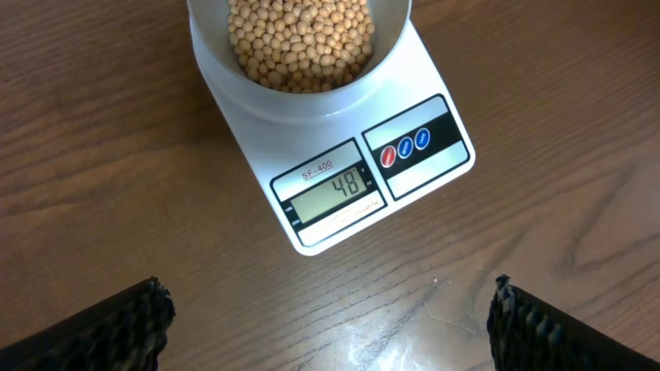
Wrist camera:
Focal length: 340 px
> With a tolerance of 1 cm, is the gripper pointed at the white scale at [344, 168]? True or false?
false
> Along the approach vector, what's the offset from the TCP to the white scale (cm)?
approximately 14.8 cm
